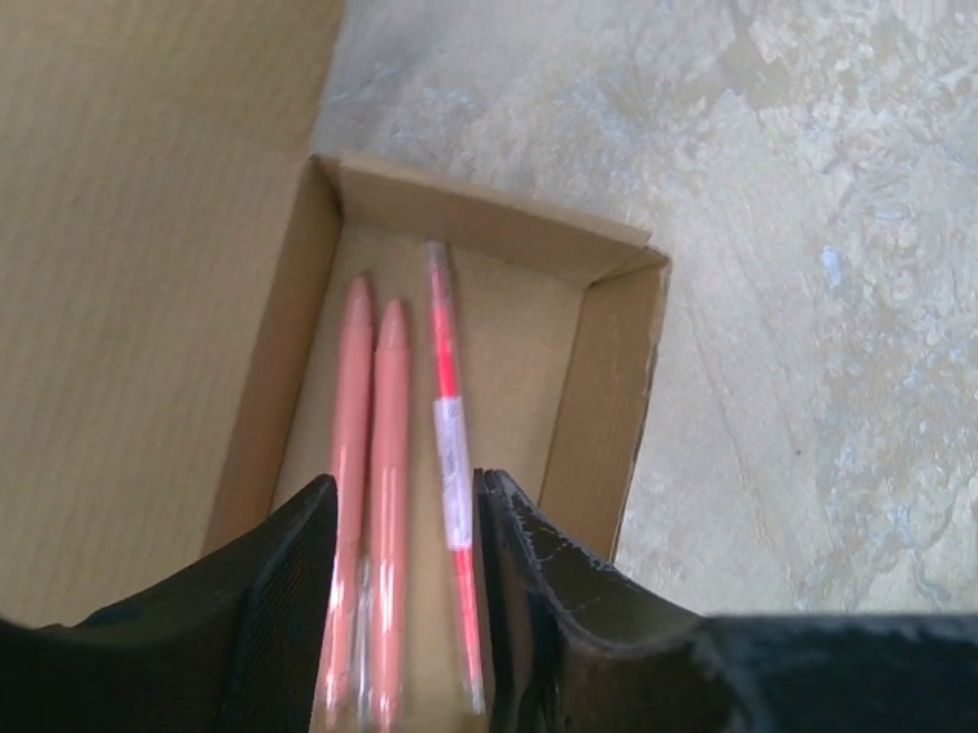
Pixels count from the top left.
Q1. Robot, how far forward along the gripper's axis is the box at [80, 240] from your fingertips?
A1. 0.033 metres

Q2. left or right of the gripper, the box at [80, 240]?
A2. Left

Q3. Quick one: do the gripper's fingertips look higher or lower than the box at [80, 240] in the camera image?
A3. Lower

